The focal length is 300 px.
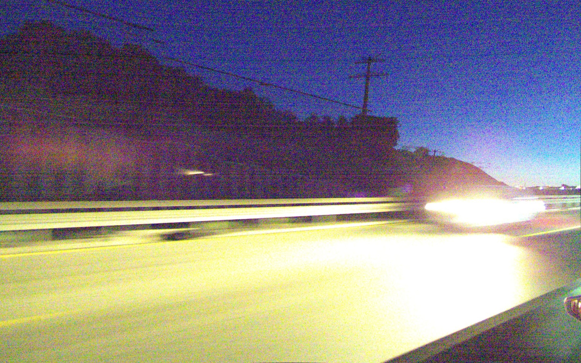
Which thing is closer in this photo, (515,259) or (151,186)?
(515,259)

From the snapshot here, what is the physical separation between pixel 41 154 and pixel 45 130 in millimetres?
3168

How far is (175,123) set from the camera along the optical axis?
63.9m

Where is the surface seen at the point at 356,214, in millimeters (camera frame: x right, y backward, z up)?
(2733, -12273, -1312)

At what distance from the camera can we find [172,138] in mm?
59328

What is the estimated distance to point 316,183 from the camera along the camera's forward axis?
218 ft

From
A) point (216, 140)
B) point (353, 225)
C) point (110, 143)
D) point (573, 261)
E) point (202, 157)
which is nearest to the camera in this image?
point (573, 261)

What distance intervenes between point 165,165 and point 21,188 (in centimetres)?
1793

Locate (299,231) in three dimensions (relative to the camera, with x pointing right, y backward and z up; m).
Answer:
(0.29, -8.98, -1.46)

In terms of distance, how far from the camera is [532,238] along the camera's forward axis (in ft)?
28.3

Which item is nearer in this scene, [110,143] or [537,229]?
[537,229]

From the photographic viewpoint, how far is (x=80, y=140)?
4357 cm

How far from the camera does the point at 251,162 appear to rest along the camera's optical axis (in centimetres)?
5847

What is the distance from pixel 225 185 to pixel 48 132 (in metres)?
26.1

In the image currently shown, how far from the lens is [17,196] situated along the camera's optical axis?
3876 centimetres

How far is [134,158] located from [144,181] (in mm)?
3833

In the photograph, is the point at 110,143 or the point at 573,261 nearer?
the point at 573,261

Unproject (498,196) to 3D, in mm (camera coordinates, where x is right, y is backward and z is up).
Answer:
(8684, -12367, -598)

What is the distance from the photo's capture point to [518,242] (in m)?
7.87

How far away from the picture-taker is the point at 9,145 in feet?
129

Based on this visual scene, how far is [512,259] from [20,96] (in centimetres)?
7180

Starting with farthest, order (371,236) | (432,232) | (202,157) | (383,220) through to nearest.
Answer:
(202,157) → (383,220) → (432,232) → (371,236)

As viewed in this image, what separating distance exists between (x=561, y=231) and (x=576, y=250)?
4010 mm
